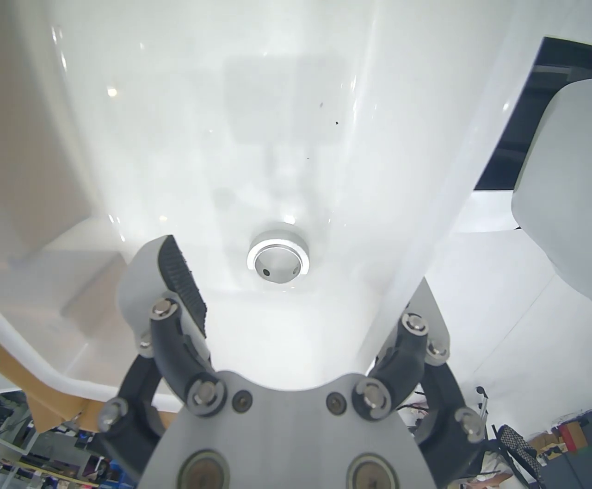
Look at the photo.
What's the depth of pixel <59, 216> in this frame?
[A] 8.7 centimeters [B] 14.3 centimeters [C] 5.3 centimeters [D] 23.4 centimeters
B
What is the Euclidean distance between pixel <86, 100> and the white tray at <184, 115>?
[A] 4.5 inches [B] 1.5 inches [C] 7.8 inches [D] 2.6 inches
D
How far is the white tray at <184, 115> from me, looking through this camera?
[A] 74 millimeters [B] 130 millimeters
B
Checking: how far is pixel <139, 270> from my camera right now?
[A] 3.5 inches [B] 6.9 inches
A
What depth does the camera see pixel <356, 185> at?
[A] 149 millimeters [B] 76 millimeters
A
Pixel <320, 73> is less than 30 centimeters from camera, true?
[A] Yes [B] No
A
